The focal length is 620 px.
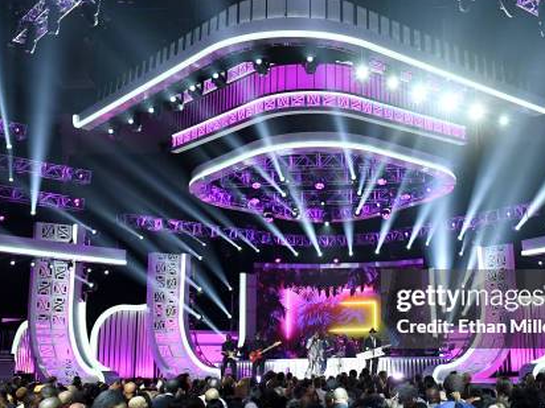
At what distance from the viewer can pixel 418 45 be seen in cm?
1132

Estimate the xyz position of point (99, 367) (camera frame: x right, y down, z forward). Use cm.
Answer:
(-453, 432, 1635)

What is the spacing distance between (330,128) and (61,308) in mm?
8600

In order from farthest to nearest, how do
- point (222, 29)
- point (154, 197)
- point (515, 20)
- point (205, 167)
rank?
point (154, 197) > point (205, 167) > point (515, 20) > point (222, 29)

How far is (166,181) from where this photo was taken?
18241 millimetres

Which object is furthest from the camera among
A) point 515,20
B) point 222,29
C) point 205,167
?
point 205,167

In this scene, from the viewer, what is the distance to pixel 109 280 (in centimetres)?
1904

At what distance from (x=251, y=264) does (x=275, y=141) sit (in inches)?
332

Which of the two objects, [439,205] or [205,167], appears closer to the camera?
[205,167]

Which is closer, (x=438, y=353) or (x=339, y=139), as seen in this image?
(x=339, y=139)

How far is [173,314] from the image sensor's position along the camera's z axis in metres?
18.2

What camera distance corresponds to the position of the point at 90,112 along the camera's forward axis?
13496 millimetres

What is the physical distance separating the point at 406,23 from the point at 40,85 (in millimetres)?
8595

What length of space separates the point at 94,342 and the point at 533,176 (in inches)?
513

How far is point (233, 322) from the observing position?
20.9 m

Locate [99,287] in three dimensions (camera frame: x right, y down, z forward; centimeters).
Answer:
(-524, 254, 1900)

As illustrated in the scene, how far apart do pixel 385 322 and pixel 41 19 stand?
48.3 feet

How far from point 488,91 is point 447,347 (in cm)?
985

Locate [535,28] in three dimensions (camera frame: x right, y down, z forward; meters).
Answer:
(5.53, -3.71, 12.80)

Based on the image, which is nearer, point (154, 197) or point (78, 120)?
point (78, 120)

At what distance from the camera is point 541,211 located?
1612 cm

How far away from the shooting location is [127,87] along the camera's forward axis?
41.0 feet

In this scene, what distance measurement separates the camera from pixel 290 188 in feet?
57.8
